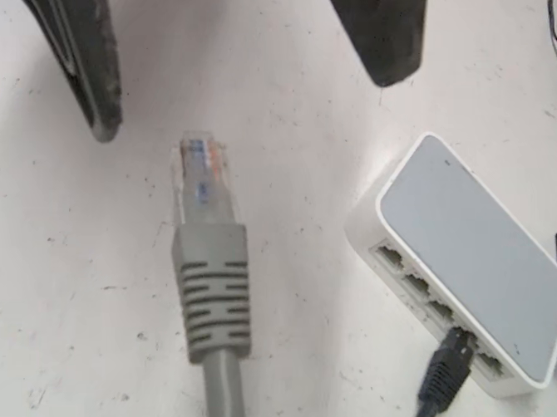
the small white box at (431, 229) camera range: 24.1 cm
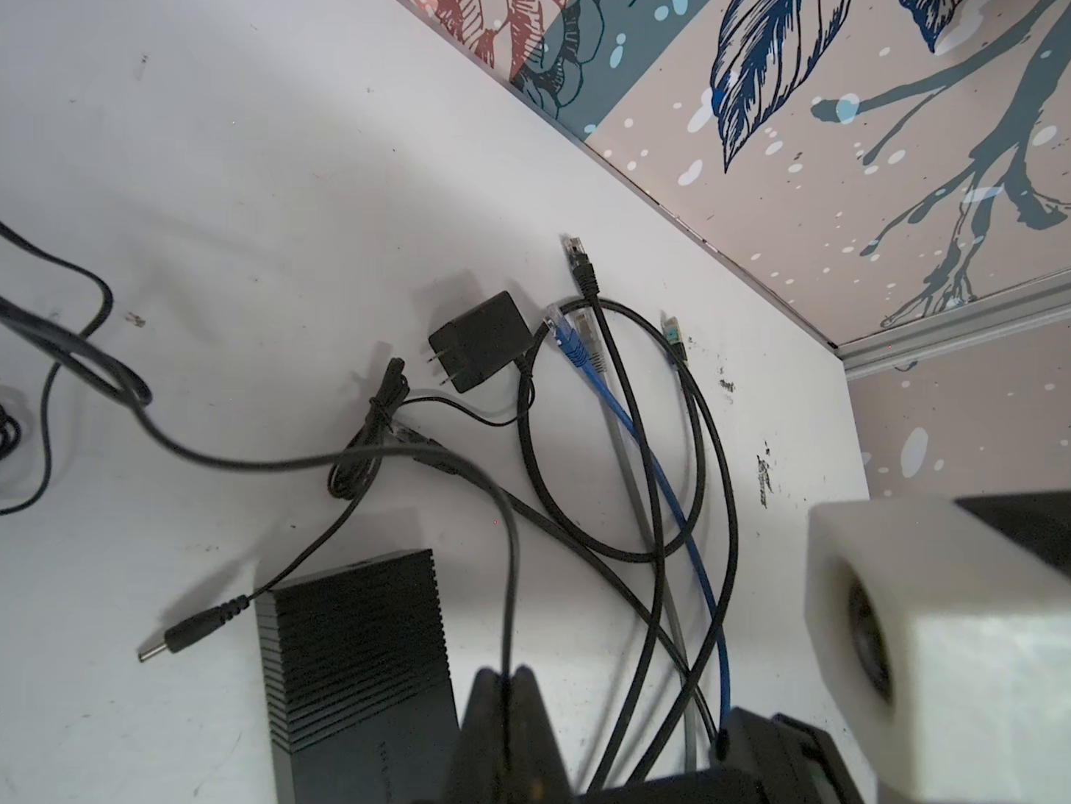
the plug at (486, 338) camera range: 26.8 cm
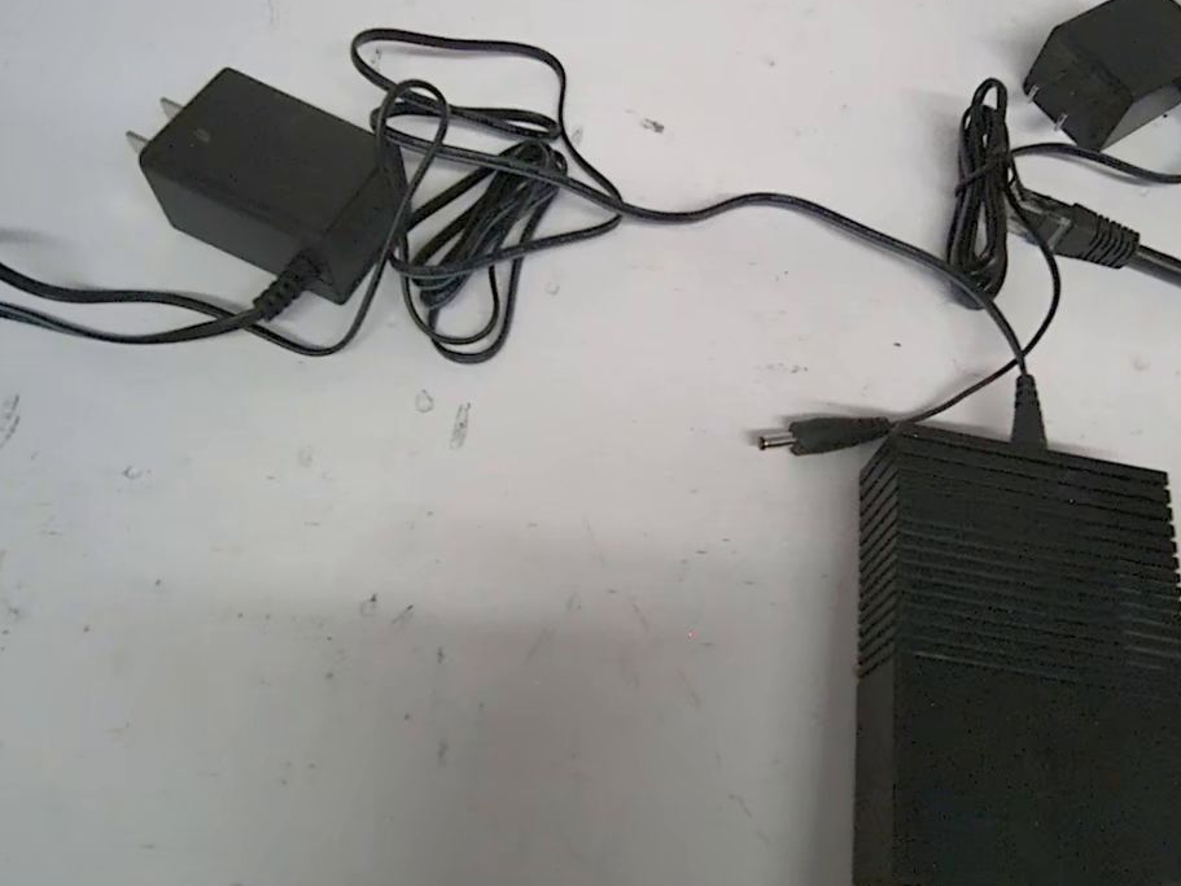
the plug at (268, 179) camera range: 20.6 cm
